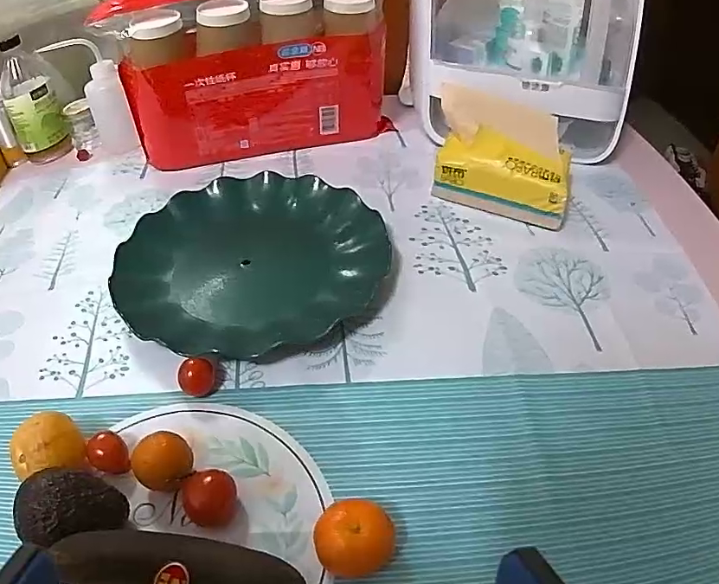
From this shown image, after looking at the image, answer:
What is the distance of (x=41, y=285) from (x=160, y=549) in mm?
335

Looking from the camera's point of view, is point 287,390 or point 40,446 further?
point 287,390

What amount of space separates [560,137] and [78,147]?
0.634 m

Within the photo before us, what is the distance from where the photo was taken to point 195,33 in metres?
0.487

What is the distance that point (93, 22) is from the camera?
0.448 metres

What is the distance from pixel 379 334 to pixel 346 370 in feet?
0.144

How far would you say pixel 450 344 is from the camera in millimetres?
402

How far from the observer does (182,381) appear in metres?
0.352

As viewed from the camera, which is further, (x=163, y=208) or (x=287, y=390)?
(x=163, y=208)

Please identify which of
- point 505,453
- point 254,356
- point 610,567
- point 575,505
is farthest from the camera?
point 254,356

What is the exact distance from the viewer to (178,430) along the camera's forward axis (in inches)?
13.49

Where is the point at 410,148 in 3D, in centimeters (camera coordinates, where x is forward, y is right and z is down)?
(62.2, 6.4, -17.4)

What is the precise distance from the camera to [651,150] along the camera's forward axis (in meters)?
0.675

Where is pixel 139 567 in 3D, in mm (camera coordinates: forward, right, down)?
(232, -114, 142)

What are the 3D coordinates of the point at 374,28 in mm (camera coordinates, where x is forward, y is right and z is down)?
(532, 26, -292)

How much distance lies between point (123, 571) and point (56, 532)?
0.159 ft

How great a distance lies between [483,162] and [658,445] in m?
0.301

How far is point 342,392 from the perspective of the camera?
369mm

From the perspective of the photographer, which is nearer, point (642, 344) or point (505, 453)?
point (505, 453)

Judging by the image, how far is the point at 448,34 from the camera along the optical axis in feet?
1.749

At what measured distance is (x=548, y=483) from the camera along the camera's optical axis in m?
0.319

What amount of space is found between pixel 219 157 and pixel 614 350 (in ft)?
1.522

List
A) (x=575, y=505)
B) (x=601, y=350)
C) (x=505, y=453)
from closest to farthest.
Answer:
(x=575, y=505)
(x=505, y=453)
(x=601, y=350)
